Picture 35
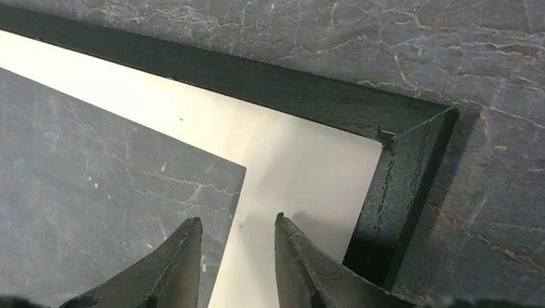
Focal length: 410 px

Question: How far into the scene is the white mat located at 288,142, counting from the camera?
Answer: 15.9cm

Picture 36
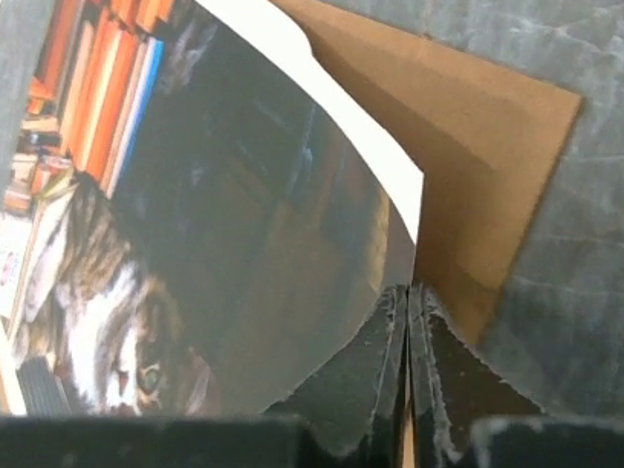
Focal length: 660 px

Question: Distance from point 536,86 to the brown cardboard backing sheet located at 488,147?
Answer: 1.8cm

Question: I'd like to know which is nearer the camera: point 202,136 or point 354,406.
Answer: point 354,406

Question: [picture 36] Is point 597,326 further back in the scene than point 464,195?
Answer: no

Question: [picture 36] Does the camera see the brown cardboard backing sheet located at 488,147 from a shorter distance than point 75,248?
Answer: yes

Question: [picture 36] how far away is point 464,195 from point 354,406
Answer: 8.8cm

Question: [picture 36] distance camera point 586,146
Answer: 13.1cm

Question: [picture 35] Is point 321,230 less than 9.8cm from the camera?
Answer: no

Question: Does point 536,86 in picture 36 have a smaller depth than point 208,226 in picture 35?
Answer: yes

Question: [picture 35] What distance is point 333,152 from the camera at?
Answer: 14.9cm

